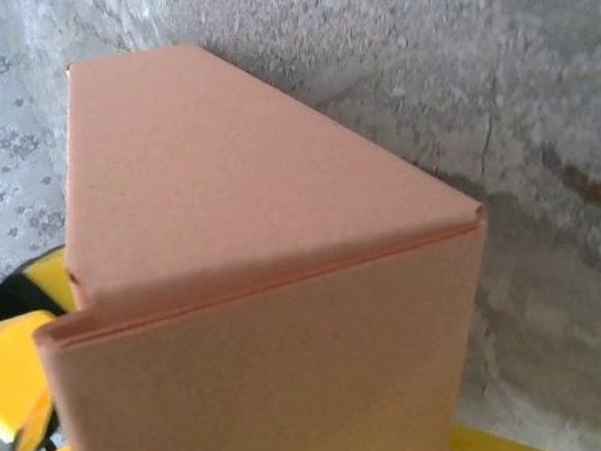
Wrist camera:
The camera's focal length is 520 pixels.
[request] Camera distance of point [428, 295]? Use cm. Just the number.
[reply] 5.6
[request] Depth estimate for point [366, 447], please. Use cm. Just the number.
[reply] 6.2
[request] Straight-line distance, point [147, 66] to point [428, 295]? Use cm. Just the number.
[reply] 11.3
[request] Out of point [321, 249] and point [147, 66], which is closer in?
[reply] point [321, 249]
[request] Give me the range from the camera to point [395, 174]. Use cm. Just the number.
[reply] 6.5
